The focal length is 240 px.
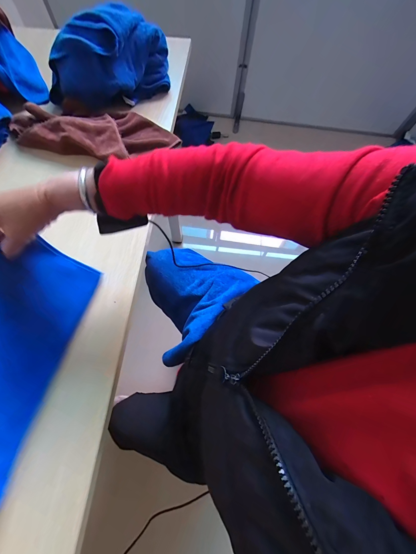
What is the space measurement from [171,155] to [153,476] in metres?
0.74

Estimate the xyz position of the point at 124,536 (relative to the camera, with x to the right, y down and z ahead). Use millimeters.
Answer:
(-180, 555, 501)

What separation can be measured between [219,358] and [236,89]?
2.12m

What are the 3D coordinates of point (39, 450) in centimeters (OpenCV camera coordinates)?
(-23.4, 24.1, 31.9)

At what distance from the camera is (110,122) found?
1.777 ft

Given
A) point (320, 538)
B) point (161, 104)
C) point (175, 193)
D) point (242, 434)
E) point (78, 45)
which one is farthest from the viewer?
point (161, 104)

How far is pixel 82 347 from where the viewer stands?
398 mm

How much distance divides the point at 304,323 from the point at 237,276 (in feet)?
1.34

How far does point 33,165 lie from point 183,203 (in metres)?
0.47

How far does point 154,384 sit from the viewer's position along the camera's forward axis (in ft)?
2.62

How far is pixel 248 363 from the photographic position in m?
0.21

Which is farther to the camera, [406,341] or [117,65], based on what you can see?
[117,65]

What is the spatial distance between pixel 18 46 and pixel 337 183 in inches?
35.12

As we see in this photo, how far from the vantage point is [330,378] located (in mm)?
184

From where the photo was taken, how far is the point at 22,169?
0.53 metres

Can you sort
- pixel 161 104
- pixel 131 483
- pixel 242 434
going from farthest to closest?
pixel 161 104 → pixel 131 483 → pixel 242 434

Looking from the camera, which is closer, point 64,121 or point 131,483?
point 64,121

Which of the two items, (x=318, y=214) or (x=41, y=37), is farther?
(x=41, y=37)

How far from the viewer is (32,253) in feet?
1.18

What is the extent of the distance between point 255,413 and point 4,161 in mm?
729

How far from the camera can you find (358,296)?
0.479ft

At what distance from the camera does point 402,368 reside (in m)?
0.15

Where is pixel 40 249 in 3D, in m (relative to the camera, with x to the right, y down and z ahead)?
(-0.264, -0.042, 0.364)
